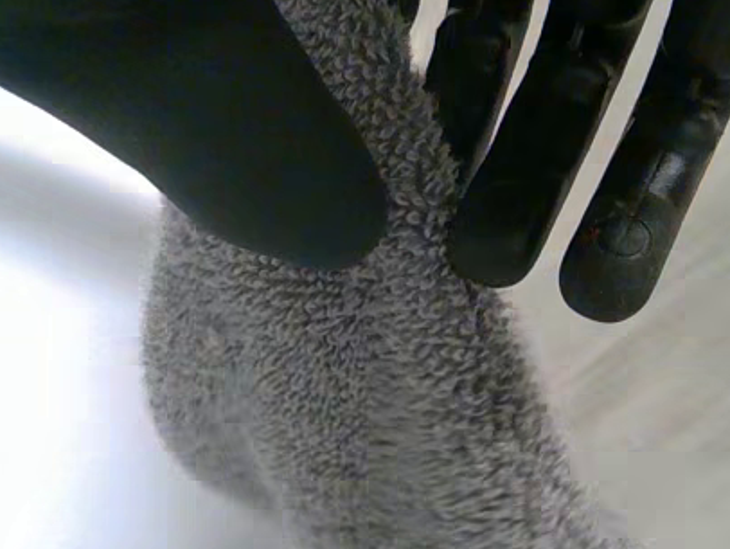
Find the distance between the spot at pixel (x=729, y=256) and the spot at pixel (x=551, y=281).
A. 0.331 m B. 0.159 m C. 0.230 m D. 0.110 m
B.
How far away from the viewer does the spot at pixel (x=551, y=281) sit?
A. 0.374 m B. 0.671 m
B.
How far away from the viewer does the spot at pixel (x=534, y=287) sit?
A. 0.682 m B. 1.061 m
A.
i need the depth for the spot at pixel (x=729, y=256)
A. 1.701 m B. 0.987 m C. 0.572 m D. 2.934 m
C.
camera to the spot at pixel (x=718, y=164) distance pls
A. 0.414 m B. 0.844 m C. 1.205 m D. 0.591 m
D.
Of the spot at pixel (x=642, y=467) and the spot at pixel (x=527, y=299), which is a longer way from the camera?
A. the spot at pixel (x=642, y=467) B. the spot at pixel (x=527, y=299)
B.
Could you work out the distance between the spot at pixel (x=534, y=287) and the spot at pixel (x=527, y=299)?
0.014 m
